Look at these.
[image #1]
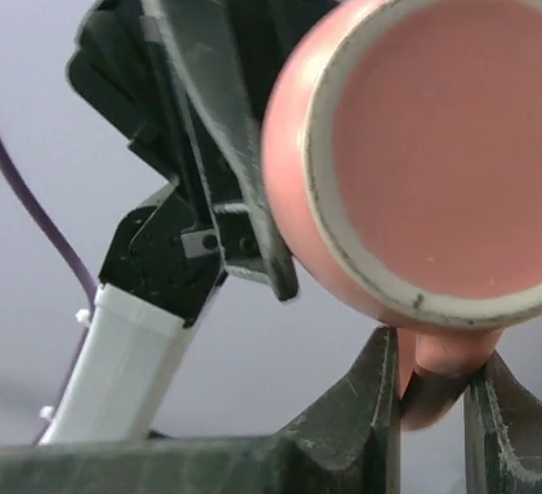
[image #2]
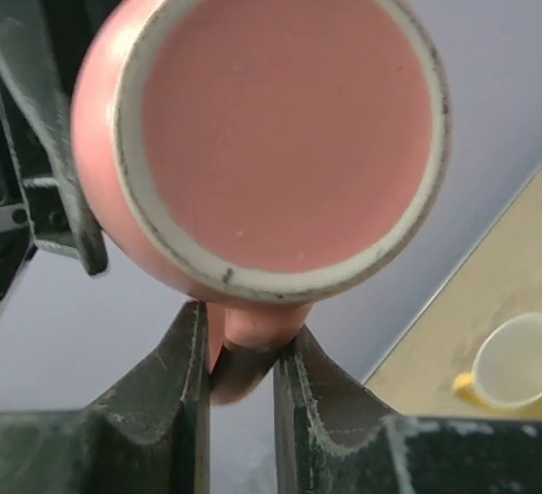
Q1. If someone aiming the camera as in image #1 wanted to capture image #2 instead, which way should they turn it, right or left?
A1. Right

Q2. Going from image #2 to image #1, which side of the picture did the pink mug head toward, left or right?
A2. Right

